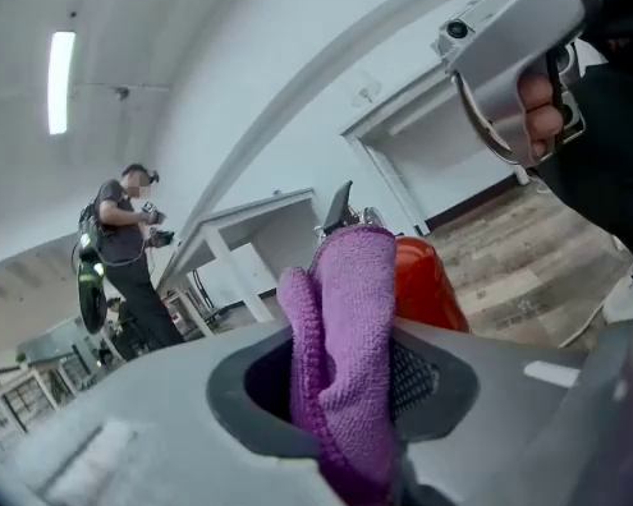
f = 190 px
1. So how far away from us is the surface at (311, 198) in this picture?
around 1.56m
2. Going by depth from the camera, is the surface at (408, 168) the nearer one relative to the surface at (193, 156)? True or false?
true
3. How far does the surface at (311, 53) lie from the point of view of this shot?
around 0.92m
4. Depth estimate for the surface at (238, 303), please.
around 2.88m
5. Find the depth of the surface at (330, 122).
around 1.21m
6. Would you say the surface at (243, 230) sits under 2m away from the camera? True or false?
true
